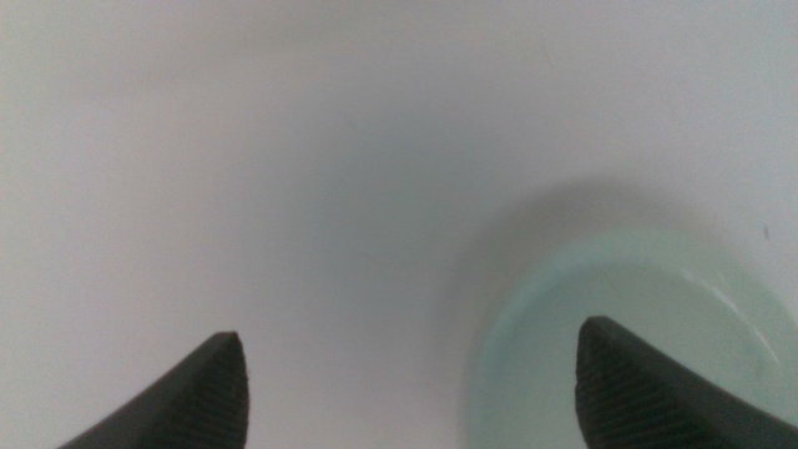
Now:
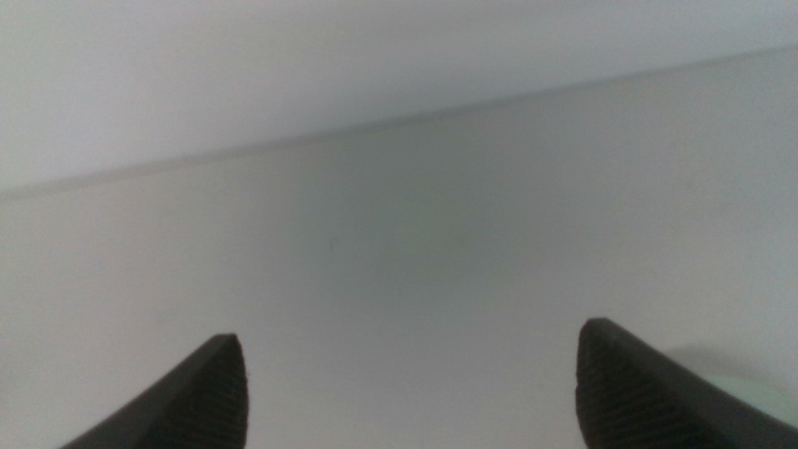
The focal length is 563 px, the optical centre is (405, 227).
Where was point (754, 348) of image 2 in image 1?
[677, 173]
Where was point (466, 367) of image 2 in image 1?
[252, 227]
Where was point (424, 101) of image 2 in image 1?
out of view
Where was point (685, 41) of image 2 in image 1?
out of view
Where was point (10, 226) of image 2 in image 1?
out of view
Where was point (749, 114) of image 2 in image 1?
out of view
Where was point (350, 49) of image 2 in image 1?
out of view
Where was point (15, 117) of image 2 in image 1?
out of view
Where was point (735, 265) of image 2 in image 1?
[664, 49]
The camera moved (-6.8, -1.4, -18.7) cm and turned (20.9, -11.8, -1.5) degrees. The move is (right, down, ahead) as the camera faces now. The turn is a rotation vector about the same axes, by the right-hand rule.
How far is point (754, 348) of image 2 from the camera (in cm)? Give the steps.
Match in image 1: (677, 173)
Lens distortion: small
Corrected for the turn = (677, 173) rotated by (-20.9, 11.8, 1.5) degrees = (852, 401)
Shift in x = 852 - 754 = 98 px
Pixels from centre = 852 - 405 = 447 px
Depth = (focal length * move right - pixels from centre * move ahead) / shift = (563 * (-6.8) - 447 * (-18.7)) / 98 = (-3828.4 - (-8358.9)) / 98 = 4530.5 / 98 = 46.2 cm
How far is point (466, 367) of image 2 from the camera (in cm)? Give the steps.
Match in image 1: (252, 227)
Lens distortion: small
Corrected for the turn = (252, 227) rotated by (-20.9, 11.8, 1.5) degrees = (364, 436)
Shift in x = 364 - 466 = -102 px
Pixels from centre = 364 - 405 = -41 px
Depth = (focal length * move right - pixels from centre * move ahead) / shift = (563 * (-6.8) - (-41) * (-18.7)) / (-102) = (-3828.4 - 766.7) / (-102) = -4595.1 / (-102) = 45.1 cm
